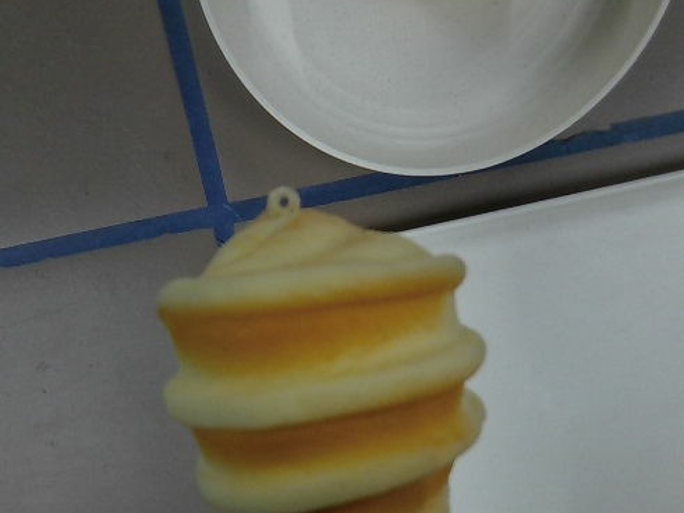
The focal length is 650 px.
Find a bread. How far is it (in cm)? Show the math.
Location: (328, 354)
Endpoints: (167, 328), (464, 449)
Size in pixels = sqrt((464 - 167)^2 + (449 - 328)^2) = 321 px
Physical size: about 5.6 cm
Depth = focal length * physical size / size in pixels = 650 * 5.6 / 321 = 11.3 cm
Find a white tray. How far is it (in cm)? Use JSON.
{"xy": [598, 476], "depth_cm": 35.6}
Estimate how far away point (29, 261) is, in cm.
32.6
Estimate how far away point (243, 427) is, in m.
0.105
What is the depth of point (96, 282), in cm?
32.9
